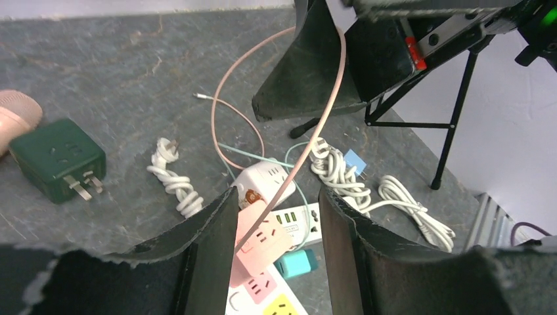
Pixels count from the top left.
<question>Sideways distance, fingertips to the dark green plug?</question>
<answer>left: 0.206 meters</answer>
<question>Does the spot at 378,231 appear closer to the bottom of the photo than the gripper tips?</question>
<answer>yes</answer>
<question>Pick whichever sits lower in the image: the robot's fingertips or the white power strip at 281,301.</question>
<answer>the white power strip at 281,301</answer>
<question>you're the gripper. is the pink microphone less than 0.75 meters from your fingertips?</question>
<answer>yes</answer>
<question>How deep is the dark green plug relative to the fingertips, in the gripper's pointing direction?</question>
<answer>0.088 meters</answer>
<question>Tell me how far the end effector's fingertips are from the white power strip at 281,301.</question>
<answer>0.218 meters</answer>
